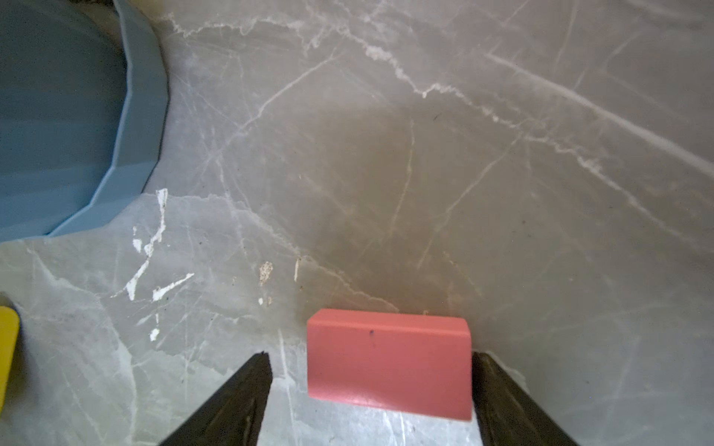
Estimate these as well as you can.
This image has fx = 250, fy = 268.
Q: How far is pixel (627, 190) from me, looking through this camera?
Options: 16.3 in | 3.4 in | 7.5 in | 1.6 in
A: 3.4 in
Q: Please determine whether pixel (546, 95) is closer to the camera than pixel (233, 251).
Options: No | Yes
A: Yes
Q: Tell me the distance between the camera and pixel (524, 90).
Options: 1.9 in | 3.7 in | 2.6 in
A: 3.7 in
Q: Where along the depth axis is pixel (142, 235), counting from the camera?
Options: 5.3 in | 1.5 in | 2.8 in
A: 5.3 in
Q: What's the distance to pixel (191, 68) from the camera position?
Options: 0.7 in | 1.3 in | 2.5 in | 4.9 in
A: 4.9 in
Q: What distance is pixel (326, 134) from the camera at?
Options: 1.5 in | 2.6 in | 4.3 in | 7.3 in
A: 4.3 in
